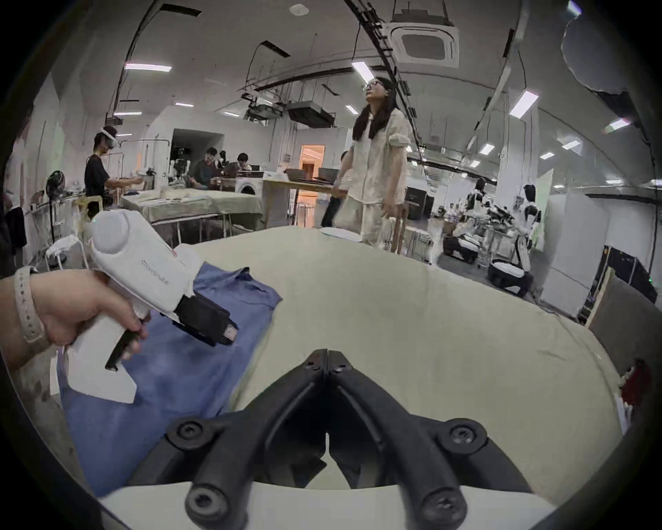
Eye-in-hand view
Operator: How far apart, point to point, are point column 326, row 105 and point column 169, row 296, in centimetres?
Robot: 821.8
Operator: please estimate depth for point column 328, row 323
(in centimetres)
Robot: 38.3
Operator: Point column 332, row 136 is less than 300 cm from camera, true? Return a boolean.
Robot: false
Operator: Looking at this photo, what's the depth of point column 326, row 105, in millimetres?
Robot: 5764
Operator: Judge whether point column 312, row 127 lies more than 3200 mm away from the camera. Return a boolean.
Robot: true
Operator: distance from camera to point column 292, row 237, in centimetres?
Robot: 91.8
